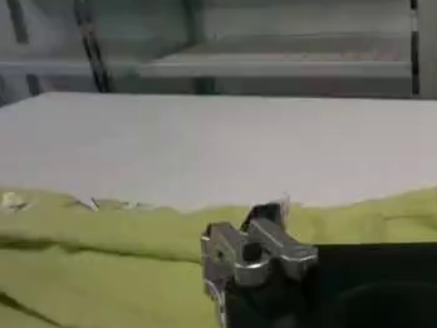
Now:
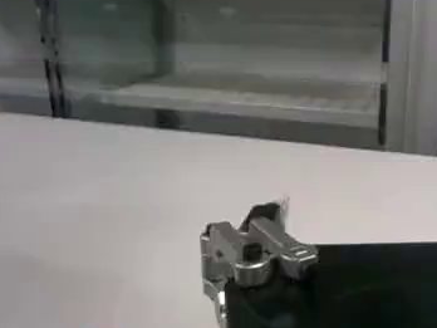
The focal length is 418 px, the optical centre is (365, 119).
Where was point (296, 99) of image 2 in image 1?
[328, 56]
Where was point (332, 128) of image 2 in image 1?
[366, 82]
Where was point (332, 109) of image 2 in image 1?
[363, 63]
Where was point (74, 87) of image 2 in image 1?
[114, 63]
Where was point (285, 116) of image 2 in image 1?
[318, 73]
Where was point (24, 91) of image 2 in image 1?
[69, 70]
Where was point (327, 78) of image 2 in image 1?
[356, 31]
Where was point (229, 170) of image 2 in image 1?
[264, 132]
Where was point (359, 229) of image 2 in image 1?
[396, 182]
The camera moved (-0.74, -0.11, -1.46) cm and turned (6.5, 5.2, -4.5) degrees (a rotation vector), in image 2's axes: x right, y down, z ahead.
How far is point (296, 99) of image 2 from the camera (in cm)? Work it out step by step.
Same point in image 1: (328, 56)
Lens distortion: small
Without the rotation = (328, 56) rotated by (-6.5, -5.2, 4.5) degrees = (293, 99)
Disparity in x = 293 - 296 = -3 px, too small to triangulate
Depth ≈ 123.7 cm
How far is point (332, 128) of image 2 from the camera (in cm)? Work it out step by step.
Same point in image 1: (366, 82)
Lens distortion: small
Without the rotation = (366, 82) rotated by (-6.5, -5.2, 4.5) degrees = (329, 128)
Disparity in x = 329 - 332 = -3 px, too small to triangulate
Depth ≈ 149.0 cm
